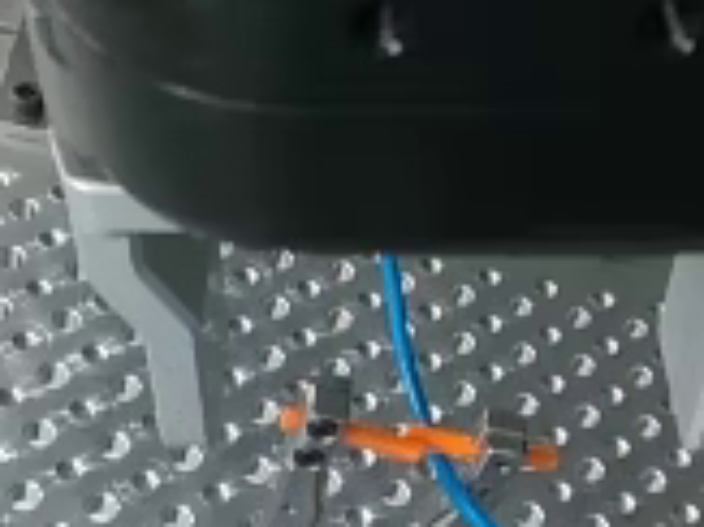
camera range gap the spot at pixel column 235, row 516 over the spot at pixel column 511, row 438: 17.3 cm
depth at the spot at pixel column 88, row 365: 37.2 cm
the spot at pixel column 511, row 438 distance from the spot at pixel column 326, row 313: 23.0 cm
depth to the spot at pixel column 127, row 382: 37.2 cm
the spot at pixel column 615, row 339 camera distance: 42.7 cm
